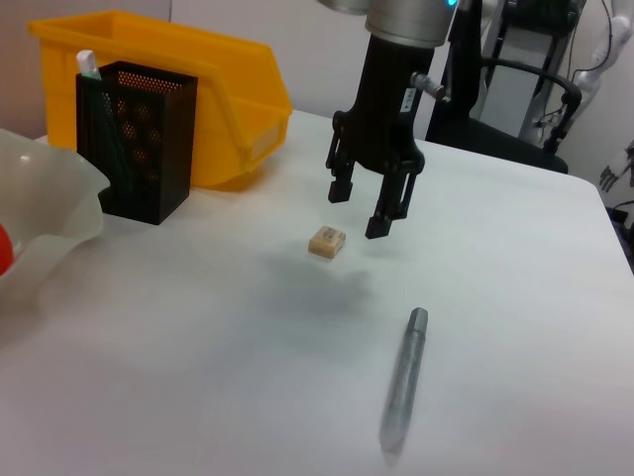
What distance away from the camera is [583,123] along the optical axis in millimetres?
2517

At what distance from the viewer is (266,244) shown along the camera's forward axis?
0.497 meters

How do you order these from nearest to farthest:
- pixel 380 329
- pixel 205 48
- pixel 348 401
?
pixel 348 401, pixel 380 329, pixel 205 48

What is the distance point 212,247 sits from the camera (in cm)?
48.0

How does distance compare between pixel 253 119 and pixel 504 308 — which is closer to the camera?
pixel 504 308

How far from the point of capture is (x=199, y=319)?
39.3cm

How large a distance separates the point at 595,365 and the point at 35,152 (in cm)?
43.5

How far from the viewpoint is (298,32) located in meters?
0.857

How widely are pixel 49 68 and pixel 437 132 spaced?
1.472m

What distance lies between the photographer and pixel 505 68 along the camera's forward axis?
92.56 inches

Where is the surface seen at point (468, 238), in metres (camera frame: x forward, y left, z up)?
(0.574, -0.149, 0.002)

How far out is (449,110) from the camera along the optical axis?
195.9 cm

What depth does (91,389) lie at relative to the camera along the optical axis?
1.067 feet

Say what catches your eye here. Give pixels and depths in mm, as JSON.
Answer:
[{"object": "white glue stick", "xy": [87, 66], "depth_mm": 452}, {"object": "yellow bin", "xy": [199, 69], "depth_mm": 504}]

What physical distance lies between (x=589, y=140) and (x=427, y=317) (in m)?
2.413

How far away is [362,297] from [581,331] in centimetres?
16.8

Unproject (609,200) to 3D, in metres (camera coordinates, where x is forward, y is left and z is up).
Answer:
(2.694, -1.322, 0.177)

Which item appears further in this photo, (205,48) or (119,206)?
(205,48)
